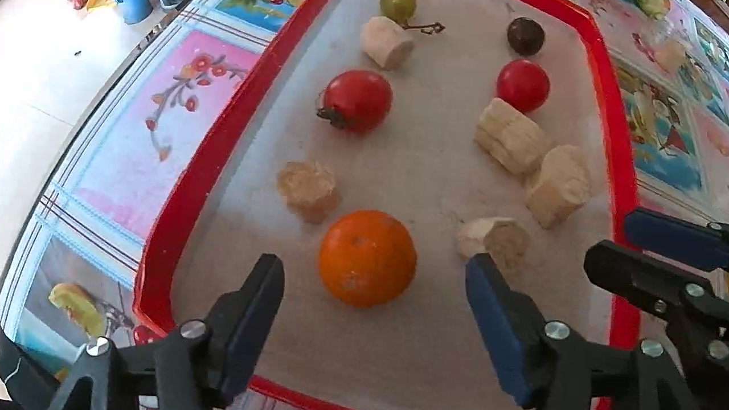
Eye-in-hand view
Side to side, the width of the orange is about 3.5 cm.
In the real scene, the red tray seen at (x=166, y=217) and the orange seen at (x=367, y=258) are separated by 7.7 cm, point to point.
